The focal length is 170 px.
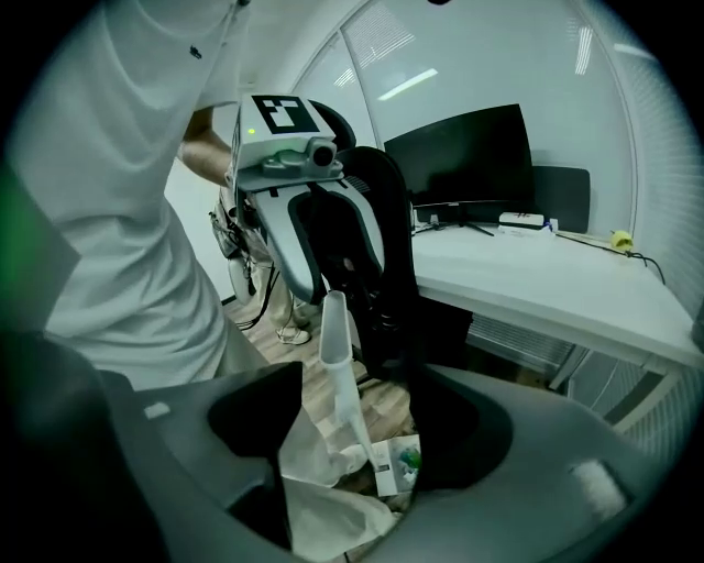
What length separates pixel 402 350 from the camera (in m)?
0.513

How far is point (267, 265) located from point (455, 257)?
3.556 feet

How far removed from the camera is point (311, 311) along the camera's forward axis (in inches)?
67.99

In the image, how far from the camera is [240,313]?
79.94 inches

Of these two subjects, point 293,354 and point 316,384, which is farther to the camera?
point 293,354

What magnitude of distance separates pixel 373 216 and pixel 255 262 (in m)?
1.106

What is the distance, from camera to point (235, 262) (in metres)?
1.035

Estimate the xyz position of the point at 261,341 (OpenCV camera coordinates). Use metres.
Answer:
(-0.862, 0.554, 1.429)

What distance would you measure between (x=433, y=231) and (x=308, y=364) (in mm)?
1149

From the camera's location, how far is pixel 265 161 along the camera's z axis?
4.04 inches

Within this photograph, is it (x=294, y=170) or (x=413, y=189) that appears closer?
(x=294, y=170)

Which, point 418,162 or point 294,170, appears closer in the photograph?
point 294,170

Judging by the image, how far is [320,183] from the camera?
5.39 inches

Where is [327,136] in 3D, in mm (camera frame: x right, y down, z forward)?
(-21, -126, 115)

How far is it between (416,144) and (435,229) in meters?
0.387

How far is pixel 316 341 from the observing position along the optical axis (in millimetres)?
1319

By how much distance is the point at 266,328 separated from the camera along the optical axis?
1.615 meters

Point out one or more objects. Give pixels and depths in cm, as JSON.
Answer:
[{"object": "black office chair", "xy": [394, 225], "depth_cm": 25.2}, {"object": "dark monitor", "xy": [460, 159], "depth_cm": 47.8}]
